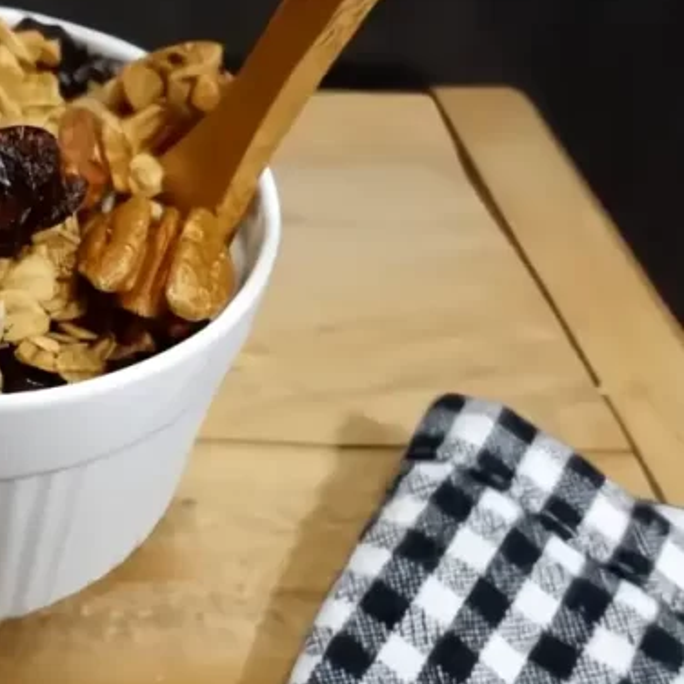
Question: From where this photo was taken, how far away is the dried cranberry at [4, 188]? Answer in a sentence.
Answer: The range from the camera to the dried cranberry at [4, 188] is 0.279 m.

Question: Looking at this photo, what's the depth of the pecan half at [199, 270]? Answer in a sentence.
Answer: The distance from the camera to the pecan half at [199, 270] is 0.288 m.

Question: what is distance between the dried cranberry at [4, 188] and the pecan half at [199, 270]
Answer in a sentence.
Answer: The distance of the dried cranberry at [4, 188] from the pecan half at [199, 270] is about 0.030 m.

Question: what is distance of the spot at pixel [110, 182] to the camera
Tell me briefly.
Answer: The spot at pixel [110, 182] sits 0.304 m from the camera.

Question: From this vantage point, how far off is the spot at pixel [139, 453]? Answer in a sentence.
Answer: The z-distance from the camera to the spot at pixel [139, 453] is 0.288 m.

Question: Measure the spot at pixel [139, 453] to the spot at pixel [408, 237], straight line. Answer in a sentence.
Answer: The Euclidean distance from the spot at pixel [139, 453] to the spot at pixel [408, 237] measures 0.117 m.

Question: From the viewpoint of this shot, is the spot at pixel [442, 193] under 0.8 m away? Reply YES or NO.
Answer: YES.

